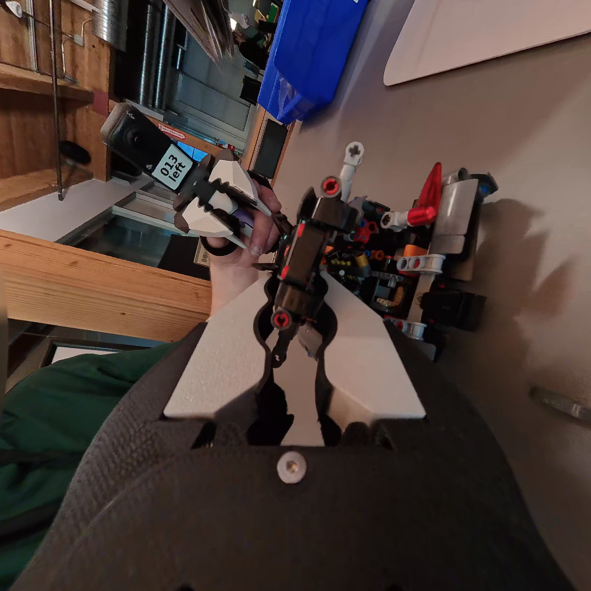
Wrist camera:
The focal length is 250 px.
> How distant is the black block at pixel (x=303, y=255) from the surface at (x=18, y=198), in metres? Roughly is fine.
about 4.54 metres
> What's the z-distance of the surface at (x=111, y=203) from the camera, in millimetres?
about 3979 millimetres
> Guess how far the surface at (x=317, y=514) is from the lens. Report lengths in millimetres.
about 43 millimetres
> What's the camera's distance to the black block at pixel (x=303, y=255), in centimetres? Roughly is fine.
about 9 centimetres
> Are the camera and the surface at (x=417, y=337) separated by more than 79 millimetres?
yep
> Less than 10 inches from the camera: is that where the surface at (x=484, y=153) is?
yep
